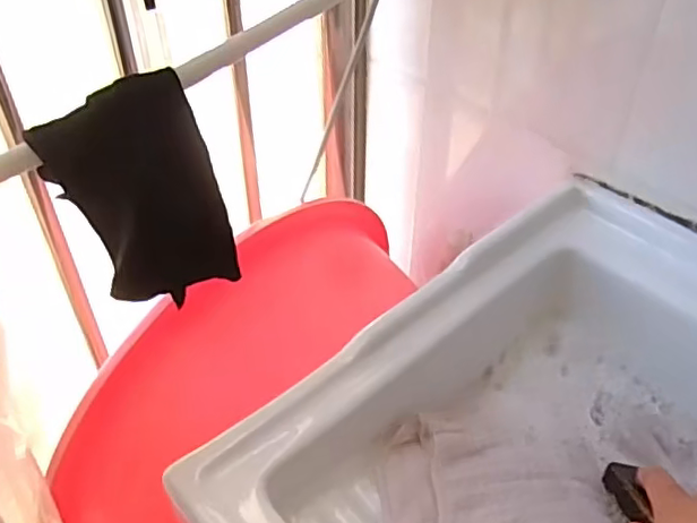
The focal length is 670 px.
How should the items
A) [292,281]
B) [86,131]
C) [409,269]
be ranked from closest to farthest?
1. [86,131]
2. [292,281]
3. [409,269]

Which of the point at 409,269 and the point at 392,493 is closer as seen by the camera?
the point at 392,493

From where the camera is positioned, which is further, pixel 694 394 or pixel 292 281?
pixel 292 281

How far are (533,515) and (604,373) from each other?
0.610 feet

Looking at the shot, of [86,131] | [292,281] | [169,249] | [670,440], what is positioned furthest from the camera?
[292,281]

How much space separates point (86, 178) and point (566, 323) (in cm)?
46.8

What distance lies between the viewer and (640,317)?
0.648 meters

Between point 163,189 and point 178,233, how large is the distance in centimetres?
3.4

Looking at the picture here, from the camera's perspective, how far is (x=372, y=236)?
0.859 meters

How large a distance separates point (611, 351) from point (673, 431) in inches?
3.56

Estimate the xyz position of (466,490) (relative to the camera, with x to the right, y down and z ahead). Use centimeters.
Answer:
(9.5, 18.4, 53.4)

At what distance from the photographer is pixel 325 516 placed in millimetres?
495

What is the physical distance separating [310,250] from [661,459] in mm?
404

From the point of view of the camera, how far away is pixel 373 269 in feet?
2.628

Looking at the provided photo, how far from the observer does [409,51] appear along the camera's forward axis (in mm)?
888

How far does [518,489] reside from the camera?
1.791 ft

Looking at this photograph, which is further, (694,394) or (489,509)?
(694,394)

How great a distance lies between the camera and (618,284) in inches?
26.00

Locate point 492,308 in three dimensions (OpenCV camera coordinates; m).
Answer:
(0.135, 0.044, 0.623)

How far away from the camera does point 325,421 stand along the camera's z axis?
52.3 centimetres

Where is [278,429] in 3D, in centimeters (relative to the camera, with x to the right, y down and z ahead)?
(-5.3, 12.8, 50.8)

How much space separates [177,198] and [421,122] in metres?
0.576

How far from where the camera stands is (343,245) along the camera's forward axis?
781mm
